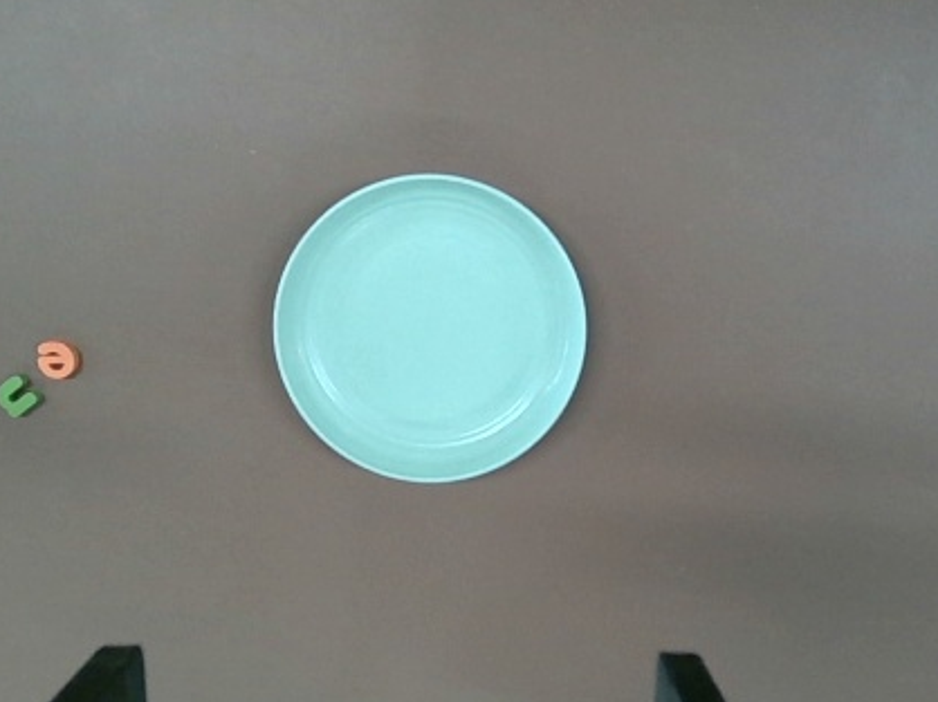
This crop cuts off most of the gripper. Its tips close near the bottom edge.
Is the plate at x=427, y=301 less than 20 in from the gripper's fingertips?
yes

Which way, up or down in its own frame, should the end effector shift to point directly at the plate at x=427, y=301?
up

